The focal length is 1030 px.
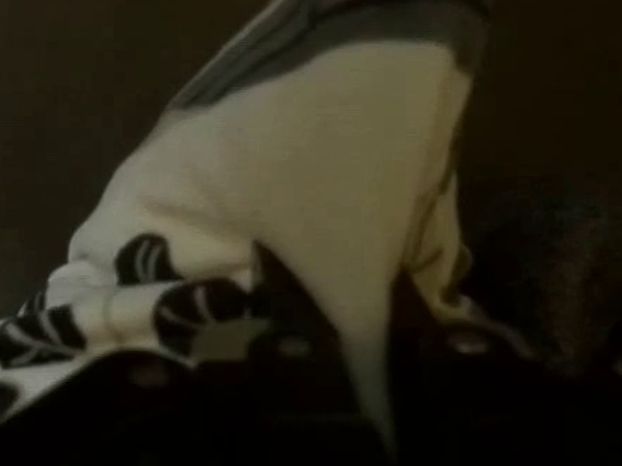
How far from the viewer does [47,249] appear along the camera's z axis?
340 millimetres

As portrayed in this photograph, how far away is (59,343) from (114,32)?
194mm

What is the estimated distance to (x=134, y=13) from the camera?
1.093 feet

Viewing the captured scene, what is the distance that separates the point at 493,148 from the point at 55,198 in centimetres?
17.2

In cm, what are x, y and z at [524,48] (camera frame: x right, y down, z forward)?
(7.9, -7.0, 40.4)

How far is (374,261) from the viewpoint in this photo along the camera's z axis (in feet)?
0.485

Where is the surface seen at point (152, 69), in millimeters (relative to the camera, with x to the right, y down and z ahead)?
(-53, -55, 340)

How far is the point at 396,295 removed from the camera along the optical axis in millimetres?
148

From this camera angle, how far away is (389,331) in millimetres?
142

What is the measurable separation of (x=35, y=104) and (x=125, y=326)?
7.54 inches

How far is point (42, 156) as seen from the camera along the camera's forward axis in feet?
1.088

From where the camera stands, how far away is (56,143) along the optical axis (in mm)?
333

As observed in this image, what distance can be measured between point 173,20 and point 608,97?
0.605 feet

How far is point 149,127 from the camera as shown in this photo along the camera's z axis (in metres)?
0.345

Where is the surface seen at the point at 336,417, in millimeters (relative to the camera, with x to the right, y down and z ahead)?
(2, 19, 109)

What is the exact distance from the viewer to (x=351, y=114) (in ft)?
0.504
